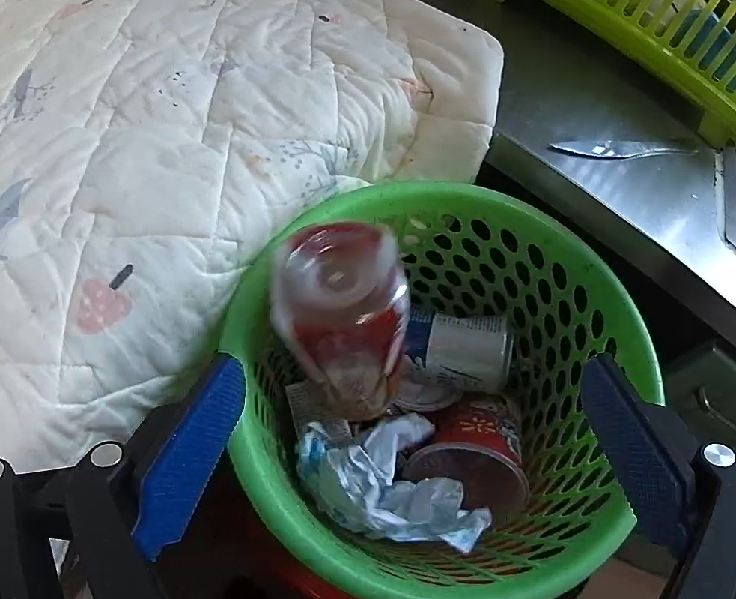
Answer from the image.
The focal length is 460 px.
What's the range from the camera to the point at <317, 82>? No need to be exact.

About 10 inches from the camera.

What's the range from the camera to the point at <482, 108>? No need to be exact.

About 11 inches from the camera.

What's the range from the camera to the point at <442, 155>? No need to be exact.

About 12 inches from the camera.

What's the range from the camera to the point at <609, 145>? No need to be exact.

About 13 inches from the camera.

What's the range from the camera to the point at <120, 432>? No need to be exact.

About 8 inches from the camera.

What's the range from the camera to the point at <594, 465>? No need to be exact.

About 11 inches from the camera.

